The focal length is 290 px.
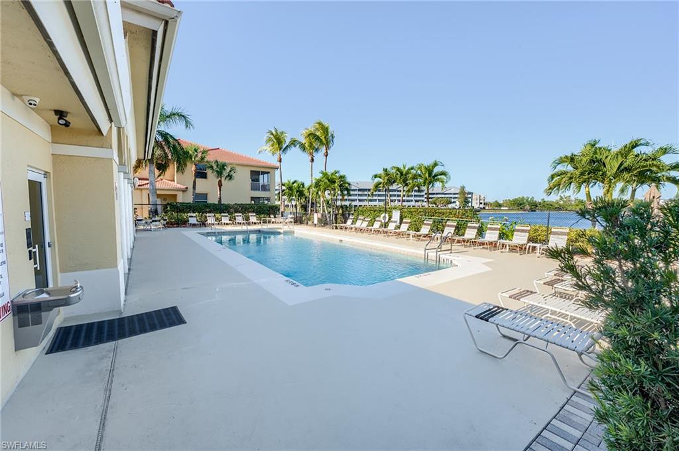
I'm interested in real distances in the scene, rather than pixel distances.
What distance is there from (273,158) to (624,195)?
25734mm

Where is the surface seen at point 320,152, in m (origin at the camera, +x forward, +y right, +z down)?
(24.27, -1.60, -6.13)

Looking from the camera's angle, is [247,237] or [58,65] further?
[247,237]

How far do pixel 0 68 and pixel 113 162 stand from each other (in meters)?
2.32

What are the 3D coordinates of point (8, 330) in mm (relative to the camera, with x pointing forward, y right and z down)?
(2623, -3018, 960)

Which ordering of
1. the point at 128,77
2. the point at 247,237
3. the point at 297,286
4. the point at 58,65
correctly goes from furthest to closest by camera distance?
the point at 247,237
the point at 297,286
the point at 128,77
the point at 58,65

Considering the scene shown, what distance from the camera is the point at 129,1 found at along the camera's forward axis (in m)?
2.55

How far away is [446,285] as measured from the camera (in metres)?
5.96

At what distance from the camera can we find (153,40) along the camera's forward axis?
329 cm

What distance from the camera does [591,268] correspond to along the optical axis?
5.10ft

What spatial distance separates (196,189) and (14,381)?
85.2 feet

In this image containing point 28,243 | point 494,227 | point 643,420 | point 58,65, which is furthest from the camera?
point 494,227

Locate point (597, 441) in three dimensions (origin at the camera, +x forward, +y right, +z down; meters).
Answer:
(2.06, 1.85, 1.55)

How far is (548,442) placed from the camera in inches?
81.7

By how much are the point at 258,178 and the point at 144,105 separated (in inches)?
924

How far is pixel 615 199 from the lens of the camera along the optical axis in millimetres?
1607

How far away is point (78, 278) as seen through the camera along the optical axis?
4273 mm

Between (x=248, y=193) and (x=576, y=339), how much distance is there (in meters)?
28.4

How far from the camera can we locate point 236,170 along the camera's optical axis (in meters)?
27.6

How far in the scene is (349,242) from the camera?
1410cm

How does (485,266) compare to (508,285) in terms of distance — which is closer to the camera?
(508,285)

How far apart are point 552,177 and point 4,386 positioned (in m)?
14.4

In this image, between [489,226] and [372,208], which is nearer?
[489,226]
